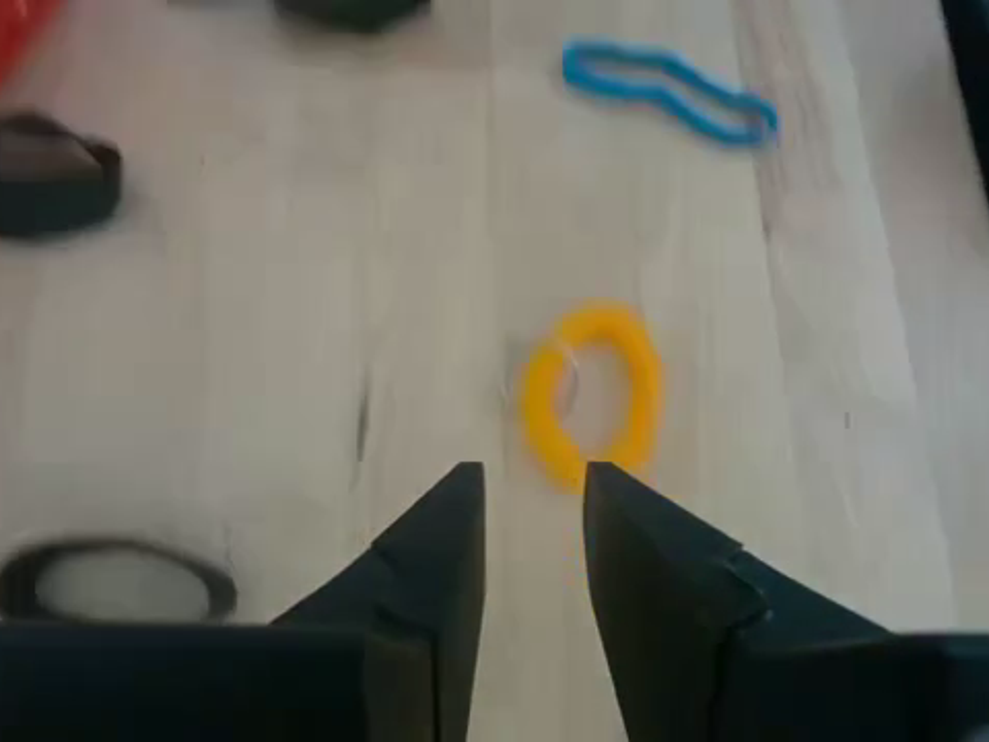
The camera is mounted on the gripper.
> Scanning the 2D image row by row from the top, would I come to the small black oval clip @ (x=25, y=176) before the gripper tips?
Yes.
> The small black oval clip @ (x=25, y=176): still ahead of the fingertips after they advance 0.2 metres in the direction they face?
No.
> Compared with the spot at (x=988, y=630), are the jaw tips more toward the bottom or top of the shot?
Top.
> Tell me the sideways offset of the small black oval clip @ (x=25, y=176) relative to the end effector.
13.5 centimetres left.
